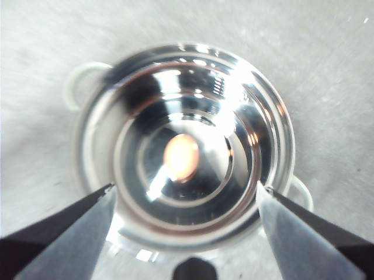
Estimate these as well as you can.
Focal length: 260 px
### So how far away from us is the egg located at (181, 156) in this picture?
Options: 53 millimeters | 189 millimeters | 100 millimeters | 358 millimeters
358 millimeters

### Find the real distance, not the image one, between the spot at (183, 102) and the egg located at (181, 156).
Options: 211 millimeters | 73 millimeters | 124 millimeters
73 millimeters

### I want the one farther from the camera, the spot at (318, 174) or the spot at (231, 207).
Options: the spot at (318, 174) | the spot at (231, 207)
the spot at (318, 174)

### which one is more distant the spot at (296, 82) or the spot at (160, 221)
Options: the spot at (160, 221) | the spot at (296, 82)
the spot at (296, 82)

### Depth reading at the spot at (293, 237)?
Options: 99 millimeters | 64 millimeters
99 millimeters

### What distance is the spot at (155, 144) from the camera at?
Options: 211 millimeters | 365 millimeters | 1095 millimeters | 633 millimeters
365 millimeters

